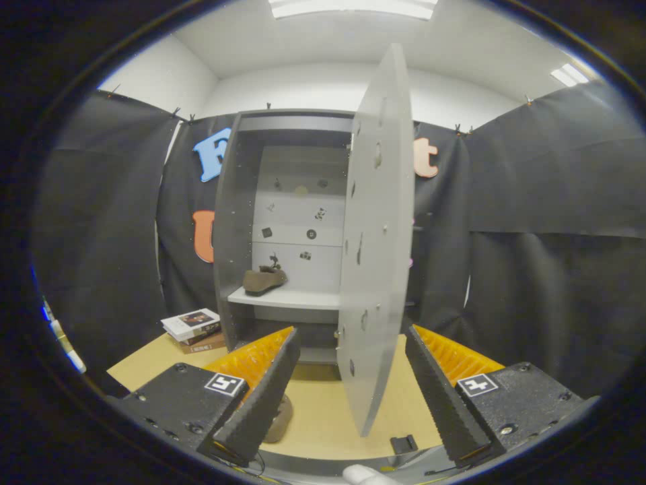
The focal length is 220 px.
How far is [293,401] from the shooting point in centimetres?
50.0

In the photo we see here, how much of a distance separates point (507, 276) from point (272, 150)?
1296mm

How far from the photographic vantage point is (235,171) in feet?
2.083

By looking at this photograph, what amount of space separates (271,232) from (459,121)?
56.15 inches

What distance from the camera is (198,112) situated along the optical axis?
3.792ft

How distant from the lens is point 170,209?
40.96 inches

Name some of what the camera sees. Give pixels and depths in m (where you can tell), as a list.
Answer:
- small black clip [403, 443]
- wooden table [317, 417]
- brown shoe [279, 419]
- shoe cabinet [249, 223]: 0.819 m

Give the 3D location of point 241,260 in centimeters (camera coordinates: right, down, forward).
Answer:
(-29.9, 7.3, 74.8)

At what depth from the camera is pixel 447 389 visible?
0.062 meters

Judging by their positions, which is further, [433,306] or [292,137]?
[433,306]

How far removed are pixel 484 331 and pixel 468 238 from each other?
0.607 meters

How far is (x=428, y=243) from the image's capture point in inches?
39.86

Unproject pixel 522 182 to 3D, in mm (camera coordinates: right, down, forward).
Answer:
(950, -350, 665)

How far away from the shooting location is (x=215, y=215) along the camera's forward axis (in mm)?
575

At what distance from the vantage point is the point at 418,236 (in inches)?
40.12

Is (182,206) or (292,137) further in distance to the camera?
(182,206)

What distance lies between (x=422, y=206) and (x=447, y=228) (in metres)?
0.188
